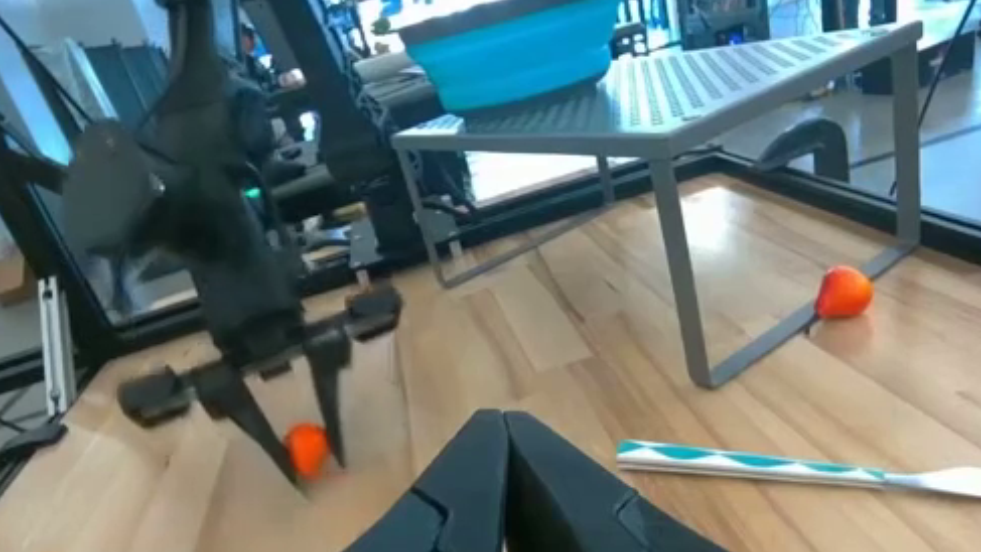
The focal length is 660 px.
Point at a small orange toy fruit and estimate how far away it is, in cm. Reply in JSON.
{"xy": [843, 301], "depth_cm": 40.4}
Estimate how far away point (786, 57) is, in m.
0.41
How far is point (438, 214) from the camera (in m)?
0.74
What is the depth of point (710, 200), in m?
0.66
